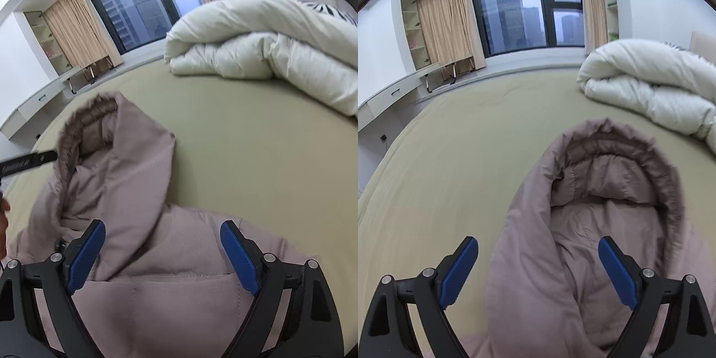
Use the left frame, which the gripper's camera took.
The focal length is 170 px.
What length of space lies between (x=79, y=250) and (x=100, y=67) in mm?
2889

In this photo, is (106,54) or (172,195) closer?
(172,195)

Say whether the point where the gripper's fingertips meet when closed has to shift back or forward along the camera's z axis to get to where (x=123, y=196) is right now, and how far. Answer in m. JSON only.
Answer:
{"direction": "forward", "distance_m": 0.063}

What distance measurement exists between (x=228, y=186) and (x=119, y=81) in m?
0.96

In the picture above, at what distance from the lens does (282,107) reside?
0.29 m

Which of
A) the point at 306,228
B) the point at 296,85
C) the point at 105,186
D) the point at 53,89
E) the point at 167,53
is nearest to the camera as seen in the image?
the point at 306,228

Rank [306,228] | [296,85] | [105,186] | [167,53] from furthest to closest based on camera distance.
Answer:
[167,53] > [296,85] > [105,186] > [306,228]

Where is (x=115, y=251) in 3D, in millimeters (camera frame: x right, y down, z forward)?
(-68, 78, 162)

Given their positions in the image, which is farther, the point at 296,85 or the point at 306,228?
the point at 296,85

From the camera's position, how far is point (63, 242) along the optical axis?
0.18 m

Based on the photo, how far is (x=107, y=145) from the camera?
0.990 ft

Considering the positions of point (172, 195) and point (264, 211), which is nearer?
point (264, 211)

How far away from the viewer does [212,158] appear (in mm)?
255

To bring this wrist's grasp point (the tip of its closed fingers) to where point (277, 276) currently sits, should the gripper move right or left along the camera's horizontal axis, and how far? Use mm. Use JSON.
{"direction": "right", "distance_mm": 51}

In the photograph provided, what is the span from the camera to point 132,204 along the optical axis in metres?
0.18

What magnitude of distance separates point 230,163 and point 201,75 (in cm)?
43.8

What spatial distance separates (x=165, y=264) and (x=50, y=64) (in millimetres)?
2679

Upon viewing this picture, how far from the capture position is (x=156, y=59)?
1.41m

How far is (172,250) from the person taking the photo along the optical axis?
154 mm

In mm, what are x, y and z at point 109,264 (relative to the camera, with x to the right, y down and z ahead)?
(-75, 94, 157)

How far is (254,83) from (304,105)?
163 mm

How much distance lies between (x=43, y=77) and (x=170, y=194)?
8.006ft

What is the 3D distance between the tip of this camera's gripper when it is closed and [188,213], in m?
0.06

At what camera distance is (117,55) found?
6.312 ft

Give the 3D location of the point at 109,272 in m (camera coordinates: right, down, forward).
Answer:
(-0.075, 0.102, 0.154)

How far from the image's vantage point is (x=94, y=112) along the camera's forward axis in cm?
27.0

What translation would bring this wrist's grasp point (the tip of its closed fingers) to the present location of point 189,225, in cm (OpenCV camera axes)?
(1.7, 1.1, 4.0)
